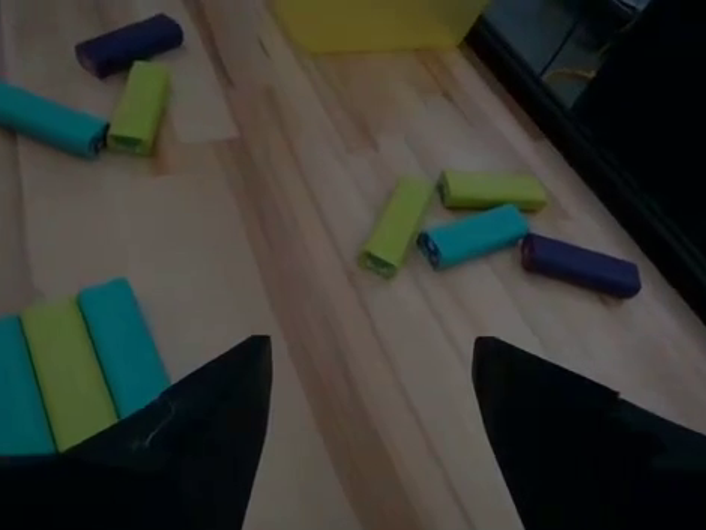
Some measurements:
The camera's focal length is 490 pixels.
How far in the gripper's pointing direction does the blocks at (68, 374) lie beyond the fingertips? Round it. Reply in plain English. Counting only the direction the gripper points, the blocks at (68, 374) is ahead of the jaw tips by 8 centimeters.
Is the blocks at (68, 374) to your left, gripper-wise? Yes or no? yes
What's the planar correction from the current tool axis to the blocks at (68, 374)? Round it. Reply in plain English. Aligning the claw with the blocks at (68, 374) in the gripper's frame takes 12 centimeters to the left and 6 centimeters down.
